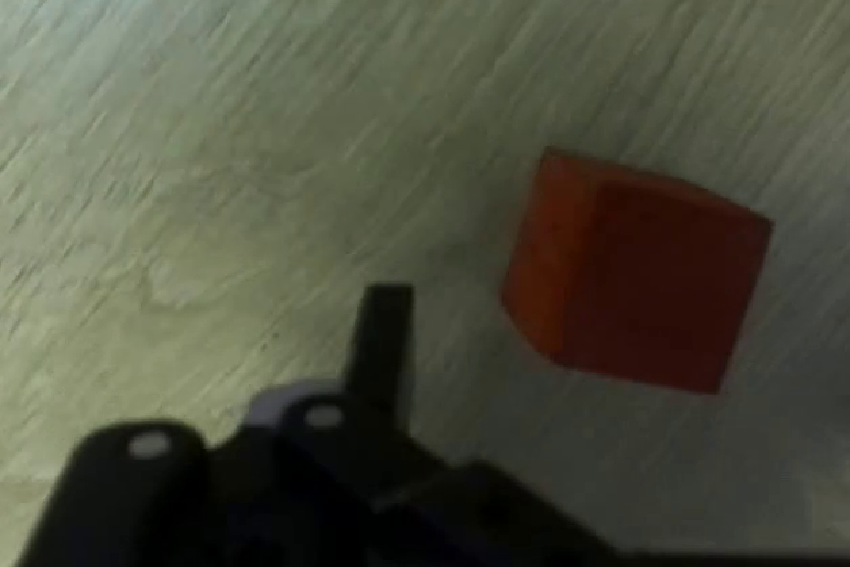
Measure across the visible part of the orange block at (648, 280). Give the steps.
Actual size ≈ 4.9 cm
Endpoints: (518, 242), (745, 309)
Size in pixels = √((745 − 518)² + (309 − 242)²) = 237 px
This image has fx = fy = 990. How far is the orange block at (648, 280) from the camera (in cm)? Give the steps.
Depth = focal length × actual size ÷ size in pixels = 990 × 4.9 ÷ 237 = 20.5 cm
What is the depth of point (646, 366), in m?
0.20
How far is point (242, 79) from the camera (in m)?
0.20
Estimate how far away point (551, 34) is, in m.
0.21
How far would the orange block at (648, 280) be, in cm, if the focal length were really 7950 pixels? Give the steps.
Depth = focal length × actual size ÷ size in pixels = 7950 × 4.9 ÷ 237 = 164.4 cm
